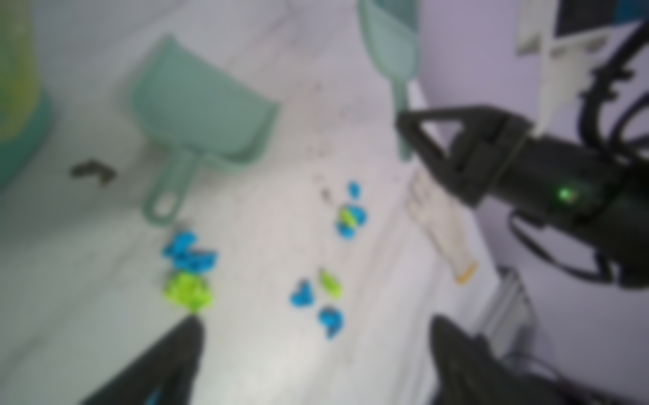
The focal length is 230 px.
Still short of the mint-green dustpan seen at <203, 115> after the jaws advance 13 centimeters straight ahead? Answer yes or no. Yes.
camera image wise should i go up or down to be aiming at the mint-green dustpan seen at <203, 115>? Up.
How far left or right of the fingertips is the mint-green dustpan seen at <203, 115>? 13.4 centimeters to the left.
